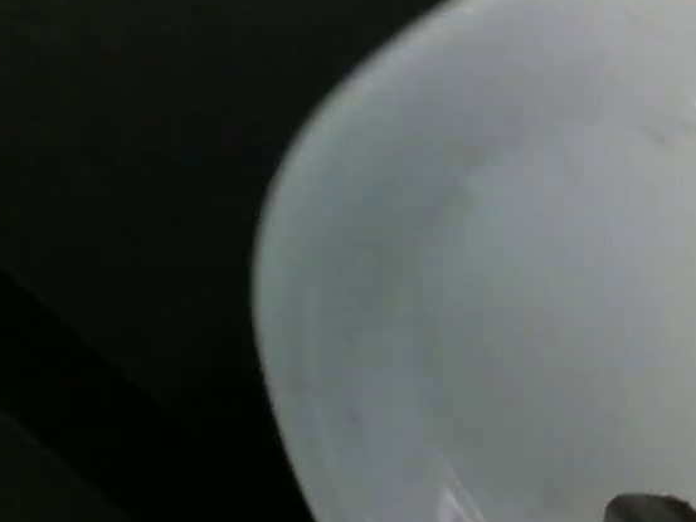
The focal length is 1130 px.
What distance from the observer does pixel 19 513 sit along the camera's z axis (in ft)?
0.551

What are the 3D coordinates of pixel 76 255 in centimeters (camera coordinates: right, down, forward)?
(-4.5, -0.1, 18.7)

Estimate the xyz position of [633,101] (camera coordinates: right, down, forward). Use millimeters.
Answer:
(48, -27, 198)

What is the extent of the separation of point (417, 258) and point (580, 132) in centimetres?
3.5

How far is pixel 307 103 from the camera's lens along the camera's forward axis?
0.192 m

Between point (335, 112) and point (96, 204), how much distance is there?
0.044m

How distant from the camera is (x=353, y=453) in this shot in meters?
0.191

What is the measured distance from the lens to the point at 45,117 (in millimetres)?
184

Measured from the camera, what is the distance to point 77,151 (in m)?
0.186

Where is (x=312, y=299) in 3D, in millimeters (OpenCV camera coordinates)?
(-6, 6, 183)

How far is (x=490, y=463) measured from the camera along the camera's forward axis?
0.666 ft

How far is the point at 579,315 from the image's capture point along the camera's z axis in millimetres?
203

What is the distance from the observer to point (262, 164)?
0.628 ft

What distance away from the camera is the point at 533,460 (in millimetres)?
204

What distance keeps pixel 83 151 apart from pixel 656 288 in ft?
0.336

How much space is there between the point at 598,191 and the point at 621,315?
0.022 metres

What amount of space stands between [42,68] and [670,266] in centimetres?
11.4

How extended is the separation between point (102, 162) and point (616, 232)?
8.9cm
